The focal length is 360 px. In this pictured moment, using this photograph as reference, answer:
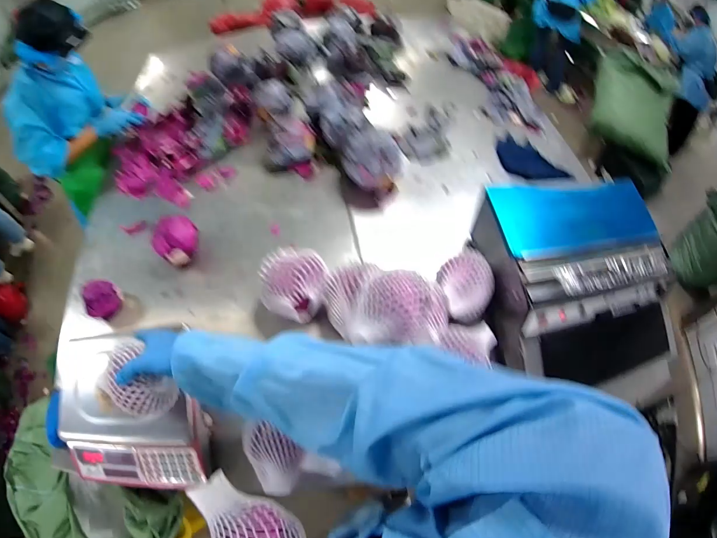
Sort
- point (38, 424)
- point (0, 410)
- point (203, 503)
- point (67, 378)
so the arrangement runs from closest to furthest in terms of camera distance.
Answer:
point (203, 503)
point (67, 378)
point (38, 424)
point (0, 410)

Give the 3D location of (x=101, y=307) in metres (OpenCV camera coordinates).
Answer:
(-0.540, 0.090, 0.621)

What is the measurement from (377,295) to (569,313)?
0.386m

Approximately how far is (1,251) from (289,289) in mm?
2254

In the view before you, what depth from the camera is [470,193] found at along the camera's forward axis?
2.927 ft

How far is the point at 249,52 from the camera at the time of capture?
3.408 feet

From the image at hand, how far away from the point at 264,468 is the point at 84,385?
0.379 m

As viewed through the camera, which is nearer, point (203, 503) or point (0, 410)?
point (203, 503)

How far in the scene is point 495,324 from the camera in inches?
27.63

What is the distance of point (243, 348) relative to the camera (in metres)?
0.393

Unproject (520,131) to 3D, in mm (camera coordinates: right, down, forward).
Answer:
(528, -404, 980)

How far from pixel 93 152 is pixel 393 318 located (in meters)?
1.066

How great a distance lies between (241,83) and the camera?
1041 millimetres

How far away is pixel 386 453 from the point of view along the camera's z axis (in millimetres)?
331

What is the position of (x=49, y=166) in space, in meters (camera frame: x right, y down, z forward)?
(-0.881, -0.303, 0.722)

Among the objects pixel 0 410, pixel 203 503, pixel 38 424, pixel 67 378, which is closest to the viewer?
pixel 203 503

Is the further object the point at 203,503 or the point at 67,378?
the point at 67,378

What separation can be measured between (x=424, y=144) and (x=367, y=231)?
305 millimetres

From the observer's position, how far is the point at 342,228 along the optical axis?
0.814m

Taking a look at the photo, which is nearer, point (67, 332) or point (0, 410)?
point (67, 332)

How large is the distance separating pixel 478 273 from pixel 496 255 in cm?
5.7

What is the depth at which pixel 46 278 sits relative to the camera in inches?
57.25

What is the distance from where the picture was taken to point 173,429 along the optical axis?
0.490 metres
